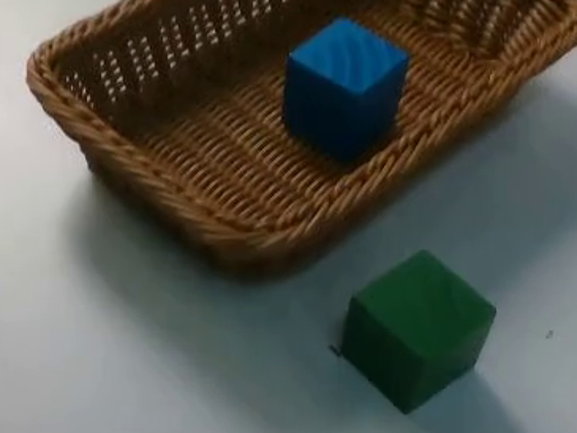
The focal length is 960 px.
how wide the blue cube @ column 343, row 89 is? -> 7.4 centimeters
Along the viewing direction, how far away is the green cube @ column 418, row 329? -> 44.3 centimeters
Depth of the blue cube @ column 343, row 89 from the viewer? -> 51.8 centimeters
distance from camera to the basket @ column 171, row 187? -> 46.8 centimeters
